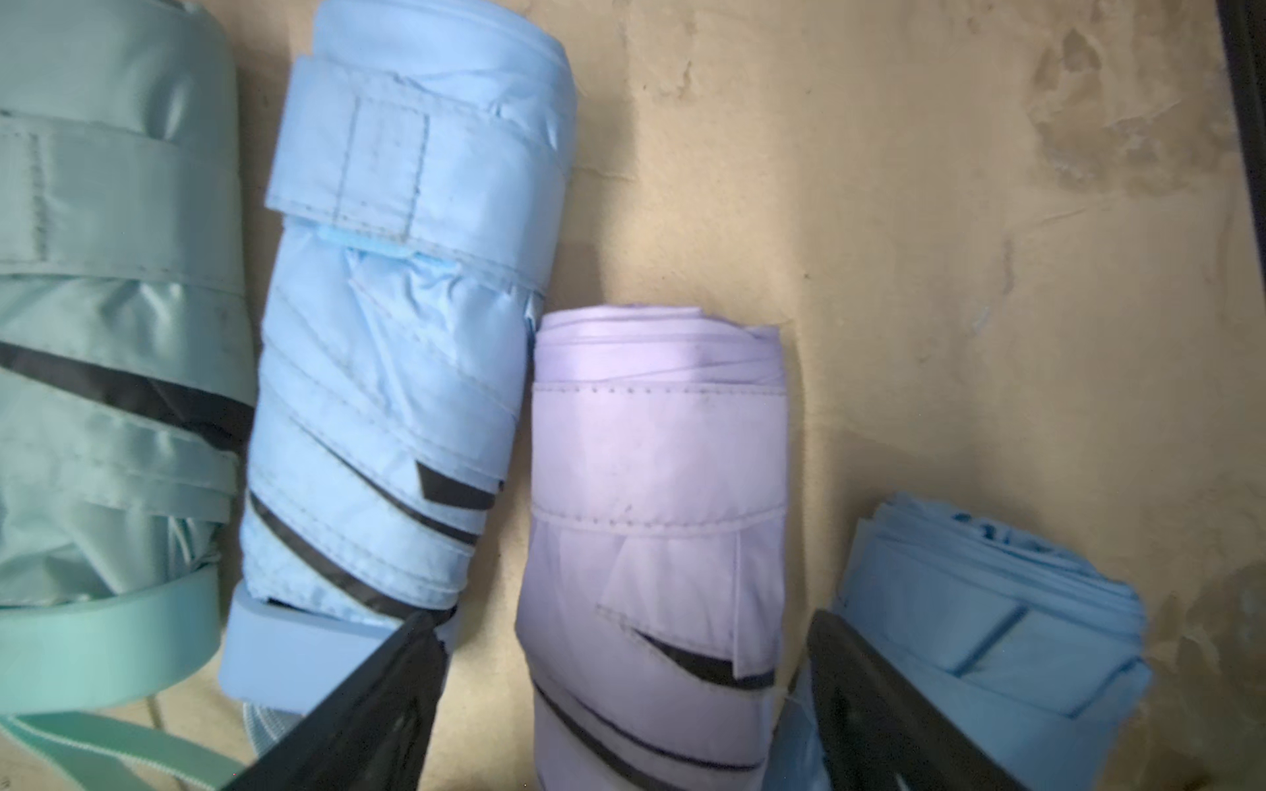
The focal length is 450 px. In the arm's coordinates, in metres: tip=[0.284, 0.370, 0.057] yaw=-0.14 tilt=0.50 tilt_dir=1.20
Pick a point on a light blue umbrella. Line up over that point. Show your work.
Light blue umbrella: pixel (405, 329)
Where the gripper would land: (628, 645)
Gap right in the picture ≈ -0.047 m
Gap up in the picture ≈ 0.062 m
Picture right, in the arm's axes = (cos(yaw), sin(yaw)) = (cos(-0.14), sin(-0.14)) = (0.990, -0.140)
Picture up, in the arm's axes = (-sin(yaw), cos(yaw)) = (0.140, 0.990)
Move = gap right × picture right + gap up × picture up = -0.047 × (0.990, -0.140) + 0.062 × (0.140, 0.990) = (-0.038, 0.068) m
Target = tip + move = (0.284, 0.370) + (-0.038, 0.068) = (0.246, 0.438) m
Distance to move = √((-0.038)² + 0.068²) = 0.078 m
Lined up before the move (within 0.02 m)? 0.078 ≥ 0.02, so no
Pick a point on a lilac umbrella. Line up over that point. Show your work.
Lilac umbrella: pixel (657, 519)
Where the gripper would land: (628, 645)
Gap right in the picture ≈ 0.007 m
Gap up in the picture ≈ 0.025 m
Picture right, in the arm's axes = (cos(yaw), sin(yaw)) = (cos(-0.14), sin(-0.14)) = (0.990, -0.140)
Picture up, in the arm's axes = (-sin(yaw), cos(yaw)) = (0.140, 0.990)
Move = gap right × picture right + gap up × picture up = 0.007 × (0.990, -0.140) + 0.025 × (0.140, 0.990) = (0.010, 0.024) m
Target = tip + move = (0.284, 0.370) + (0.010, 0.024) = (0.294, 0.394) m
Distance to move = √(0.010² + 0.024²) = 0.026 m
Lined up before the move (within 0.02 m)? 0.026 ≥ 0.02, so no
